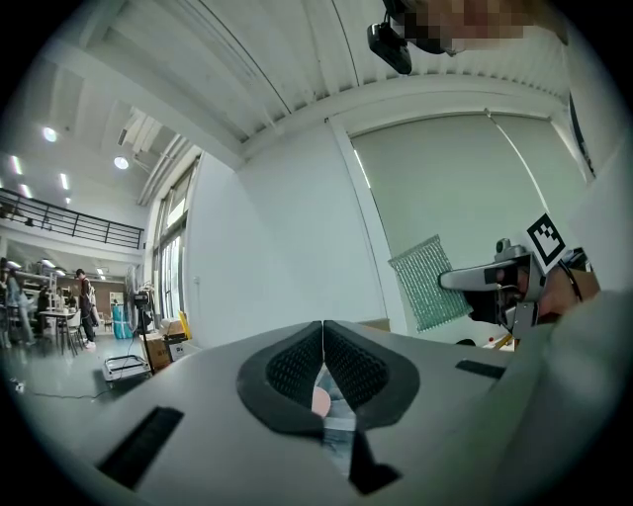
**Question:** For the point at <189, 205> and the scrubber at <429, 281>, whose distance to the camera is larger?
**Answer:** The point at <189, 205>

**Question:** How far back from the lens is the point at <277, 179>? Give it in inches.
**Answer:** 49.9 inches

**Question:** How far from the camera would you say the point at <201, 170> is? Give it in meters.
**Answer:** 2.094 meters

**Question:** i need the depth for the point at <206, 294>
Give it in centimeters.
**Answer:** 147.4 centimeters

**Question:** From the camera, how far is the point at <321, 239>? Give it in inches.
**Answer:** 40.5 inches

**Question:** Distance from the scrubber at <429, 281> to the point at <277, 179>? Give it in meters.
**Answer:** 1.392 meters

